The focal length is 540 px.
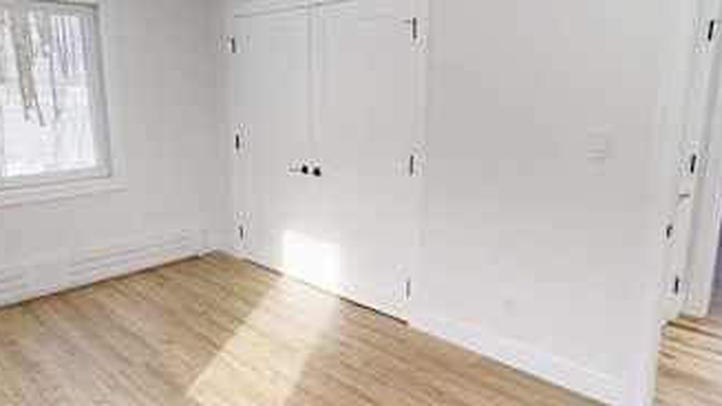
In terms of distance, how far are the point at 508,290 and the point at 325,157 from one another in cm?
151

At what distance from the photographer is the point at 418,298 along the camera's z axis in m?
3.26

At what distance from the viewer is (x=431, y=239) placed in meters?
3.13

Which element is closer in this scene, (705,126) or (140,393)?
(140,393)

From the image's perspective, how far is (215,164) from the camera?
4.53 m

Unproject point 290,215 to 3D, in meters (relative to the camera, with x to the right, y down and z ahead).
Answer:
(-0.54, 0.09, 4.05)

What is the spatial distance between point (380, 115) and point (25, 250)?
2.56m

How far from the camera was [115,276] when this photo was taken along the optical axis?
13.2ft

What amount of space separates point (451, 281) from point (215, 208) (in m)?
2.37

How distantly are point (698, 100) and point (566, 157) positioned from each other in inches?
40.2

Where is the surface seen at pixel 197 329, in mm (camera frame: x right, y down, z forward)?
(-992, 758, 3237)

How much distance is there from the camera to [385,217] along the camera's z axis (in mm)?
3395

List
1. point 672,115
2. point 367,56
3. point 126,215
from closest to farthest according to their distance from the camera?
point 672,115 → point 367,56 → point 126,215

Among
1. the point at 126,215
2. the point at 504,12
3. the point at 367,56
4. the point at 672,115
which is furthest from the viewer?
the point at 126,215

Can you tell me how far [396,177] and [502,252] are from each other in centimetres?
79

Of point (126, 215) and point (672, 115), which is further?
point (126, 215)

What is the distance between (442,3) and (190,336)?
234cm

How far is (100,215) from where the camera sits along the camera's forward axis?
12.8 feet

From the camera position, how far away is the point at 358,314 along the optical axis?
3501 mm

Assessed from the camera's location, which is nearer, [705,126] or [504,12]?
[504,12]

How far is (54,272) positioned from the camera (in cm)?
369

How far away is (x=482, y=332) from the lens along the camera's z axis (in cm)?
298

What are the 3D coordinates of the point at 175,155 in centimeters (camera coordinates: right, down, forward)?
(-150, -39, 425)
